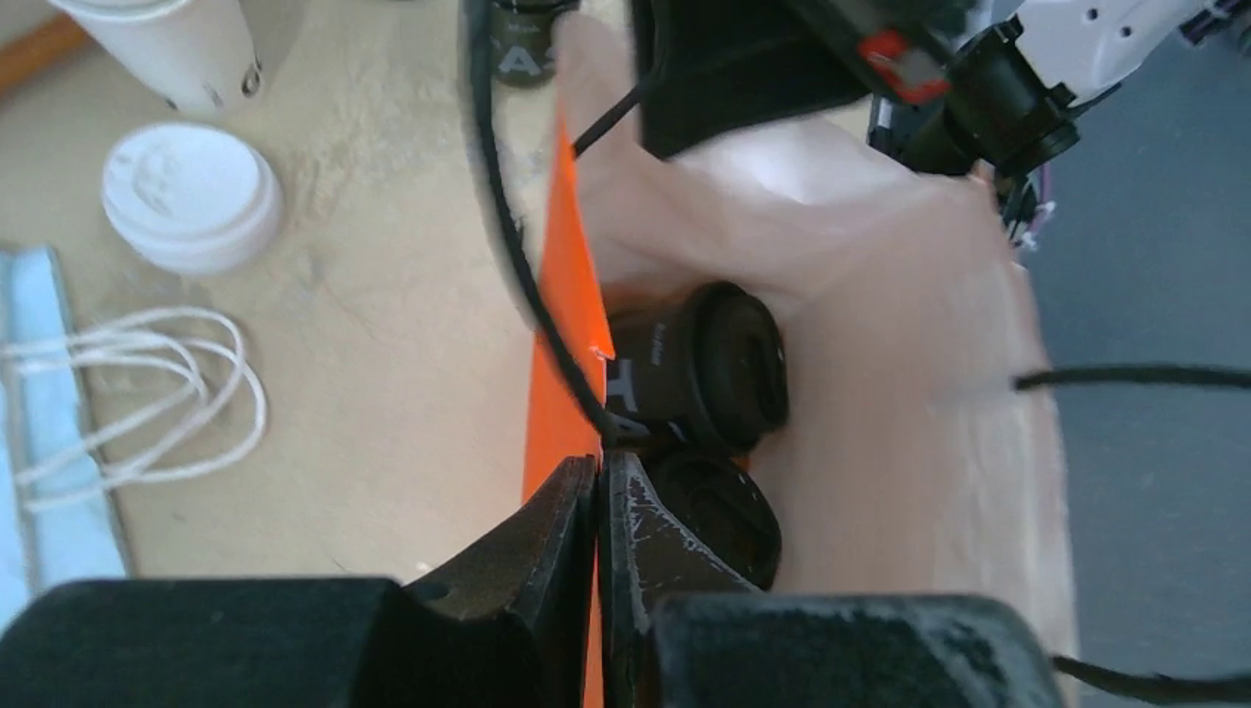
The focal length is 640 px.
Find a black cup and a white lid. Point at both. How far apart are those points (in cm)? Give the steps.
Black cup: pixel (697, 369), depth ≈ 29.6 cm
White lid: pixel (189, 192), depth ≈ 36.8 cm
Offset across the image ≈ 30.8 cm
Depth offset = 36.8 - 29.6 = 7.2 cm
Distance = √(offset across the image² + depth offset²) = √(30.8² + 7.2²) = 31.6 cm
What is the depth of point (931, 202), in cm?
23.2
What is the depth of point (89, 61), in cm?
40.1
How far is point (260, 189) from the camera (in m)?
0.381
